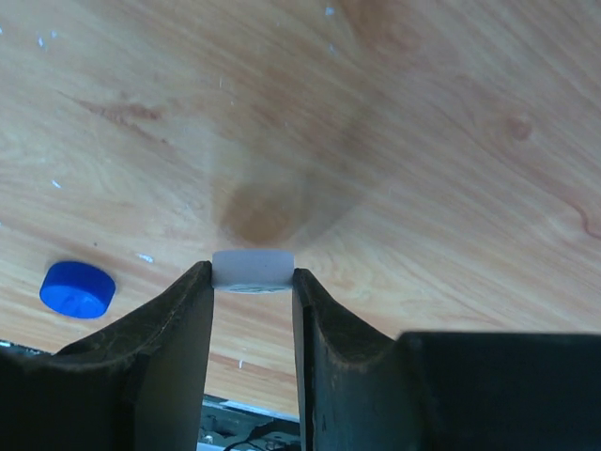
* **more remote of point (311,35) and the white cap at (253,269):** the white cap at (253,269)
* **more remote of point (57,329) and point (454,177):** point (57,329)
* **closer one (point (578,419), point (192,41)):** point (578,419)
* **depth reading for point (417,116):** 11.4 centimeters
